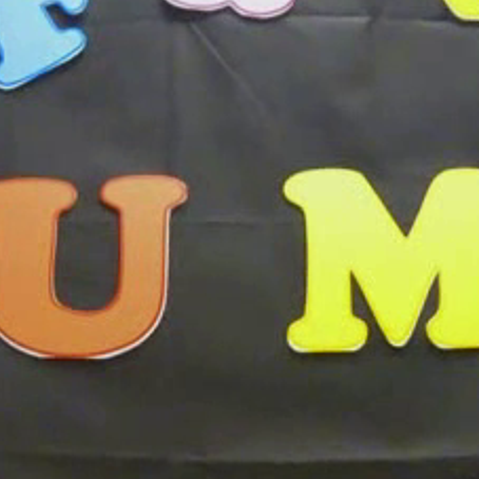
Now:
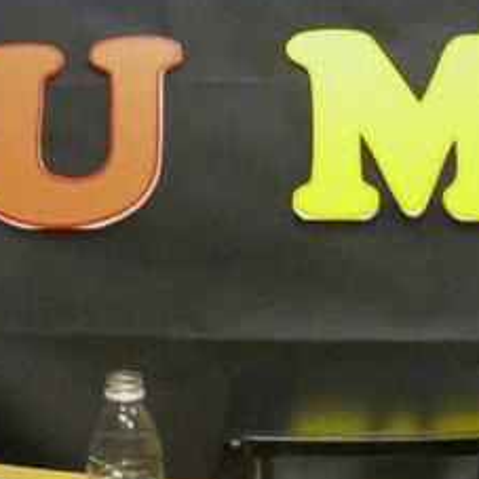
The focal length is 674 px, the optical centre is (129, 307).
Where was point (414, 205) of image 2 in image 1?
[400, 336]
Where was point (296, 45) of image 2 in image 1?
[292, 185]
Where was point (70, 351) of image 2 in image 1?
[79, 471]
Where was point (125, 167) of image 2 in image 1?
[132, 302]
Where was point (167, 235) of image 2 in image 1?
[171, 366]
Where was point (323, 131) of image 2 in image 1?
[316, 268]
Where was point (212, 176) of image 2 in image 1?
[213, 312]
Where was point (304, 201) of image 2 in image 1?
[298, 334]
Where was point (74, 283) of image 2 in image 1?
[84, 409]
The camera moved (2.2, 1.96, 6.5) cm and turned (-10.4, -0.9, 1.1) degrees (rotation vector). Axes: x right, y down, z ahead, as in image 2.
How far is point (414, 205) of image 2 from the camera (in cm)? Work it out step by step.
In image 1: (400, 336)
Lens distortion: too large to triangulate
Depth by eye ≈ 79.3 cm
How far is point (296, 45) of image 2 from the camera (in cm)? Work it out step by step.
In image 1: (292, 185)
Lens distortion: too large to triangulate
Depth by eye ≈ 79.5 cm
